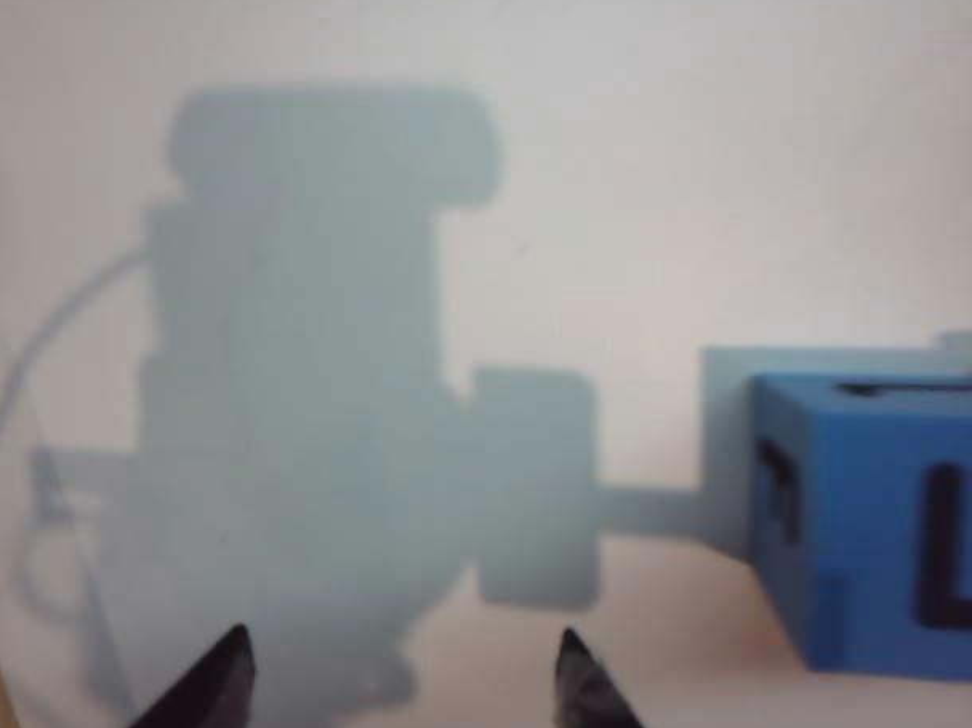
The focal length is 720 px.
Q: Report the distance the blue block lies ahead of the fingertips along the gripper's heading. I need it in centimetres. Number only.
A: 3.8
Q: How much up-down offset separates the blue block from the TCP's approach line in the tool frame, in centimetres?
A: 0.4 up
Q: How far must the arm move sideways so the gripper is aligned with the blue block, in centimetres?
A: 7.6 right
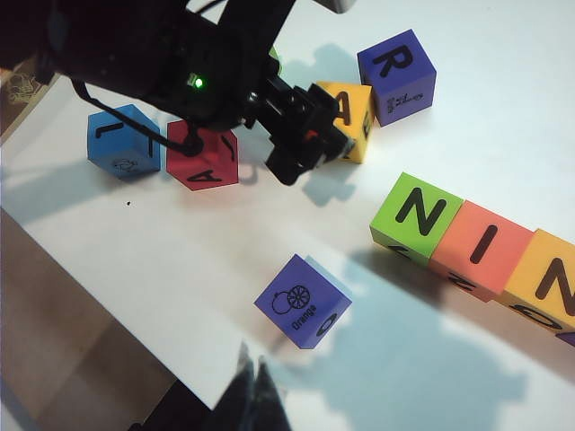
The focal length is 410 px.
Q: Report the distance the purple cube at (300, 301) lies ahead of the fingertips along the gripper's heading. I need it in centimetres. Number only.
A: 17.4
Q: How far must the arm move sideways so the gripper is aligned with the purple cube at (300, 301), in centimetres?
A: 1.1 right
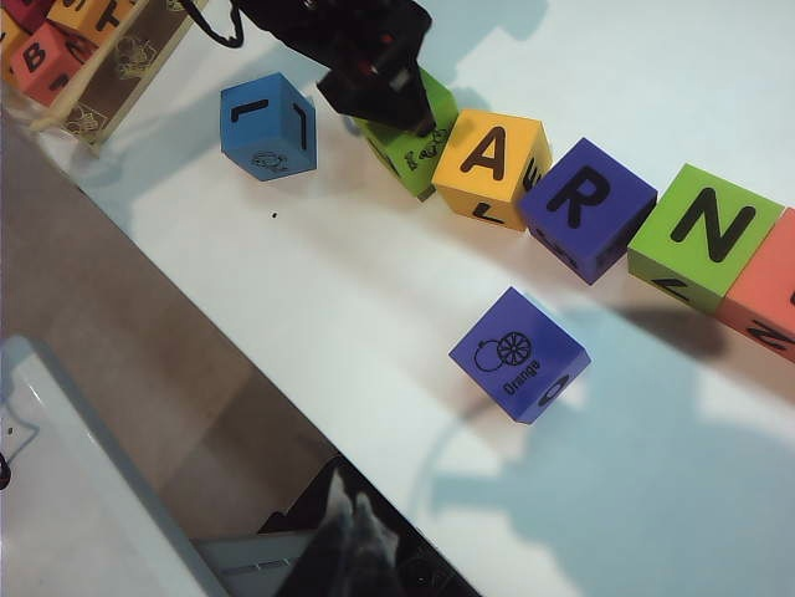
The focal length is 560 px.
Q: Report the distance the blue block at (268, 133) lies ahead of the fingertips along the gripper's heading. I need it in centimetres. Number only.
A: 33.8
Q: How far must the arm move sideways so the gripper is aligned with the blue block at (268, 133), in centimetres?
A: 9.4 left
